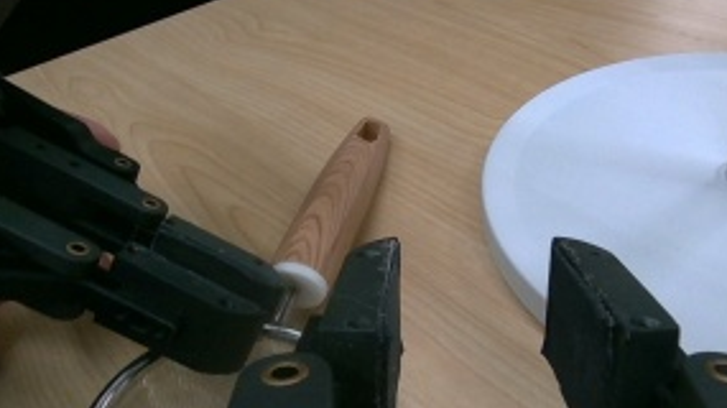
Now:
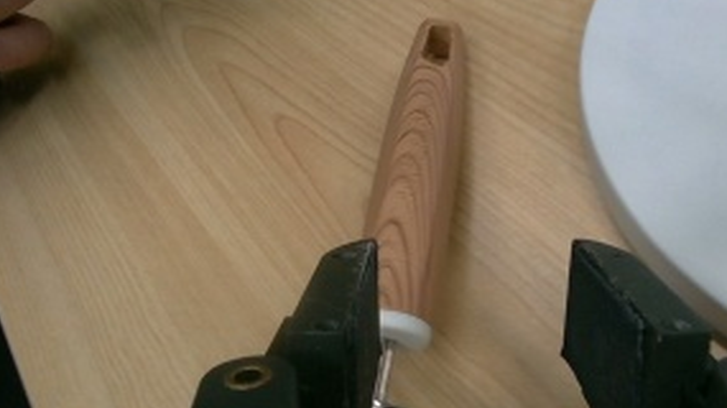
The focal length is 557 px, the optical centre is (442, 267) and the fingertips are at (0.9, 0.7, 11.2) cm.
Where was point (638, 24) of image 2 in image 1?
[523, 152]
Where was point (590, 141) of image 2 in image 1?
[487, 220]
